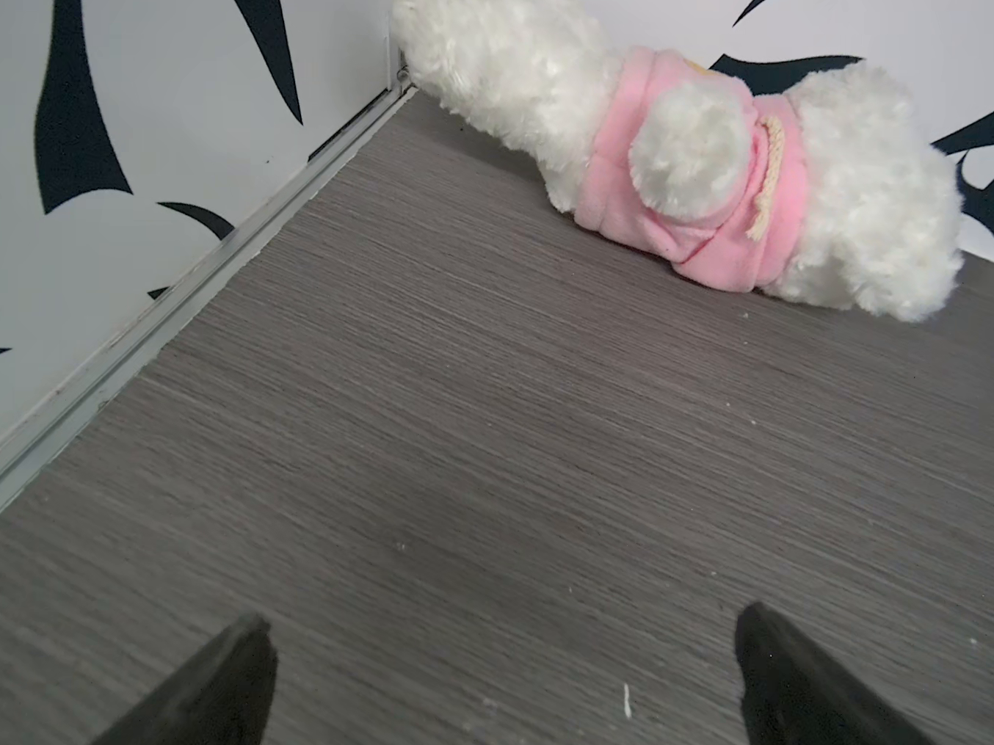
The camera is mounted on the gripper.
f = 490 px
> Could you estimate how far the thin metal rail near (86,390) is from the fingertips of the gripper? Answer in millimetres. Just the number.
268
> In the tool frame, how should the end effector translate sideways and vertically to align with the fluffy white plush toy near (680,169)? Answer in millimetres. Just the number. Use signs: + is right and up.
93, 60
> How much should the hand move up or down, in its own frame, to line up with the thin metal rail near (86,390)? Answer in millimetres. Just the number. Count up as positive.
-37
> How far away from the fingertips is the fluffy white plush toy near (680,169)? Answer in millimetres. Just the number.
227
